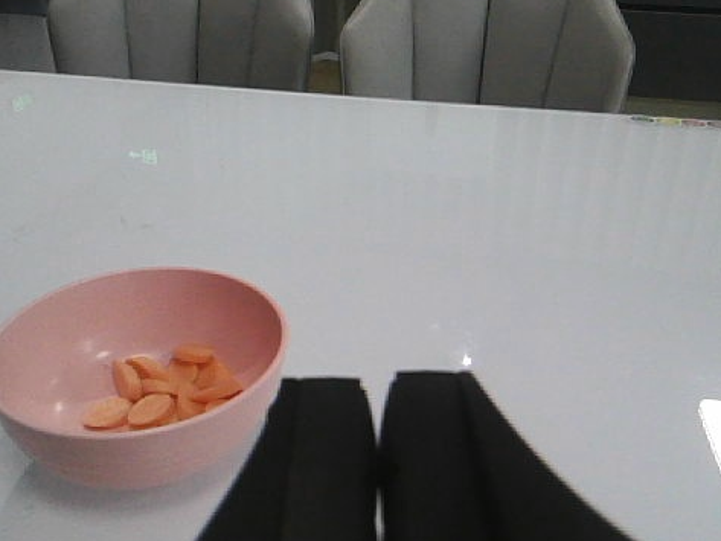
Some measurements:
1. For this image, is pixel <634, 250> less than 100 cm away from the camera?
Yep.
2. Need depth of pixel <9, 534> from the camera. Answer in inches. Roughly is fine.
13
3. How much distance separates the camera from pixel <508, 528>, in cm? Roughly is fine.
8
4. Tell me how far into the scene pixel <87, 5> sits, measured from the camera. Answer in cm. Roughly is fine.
127
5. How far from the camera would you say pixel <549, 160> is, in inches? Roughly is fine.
29
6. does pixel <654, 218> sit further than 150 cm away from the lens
Nope.
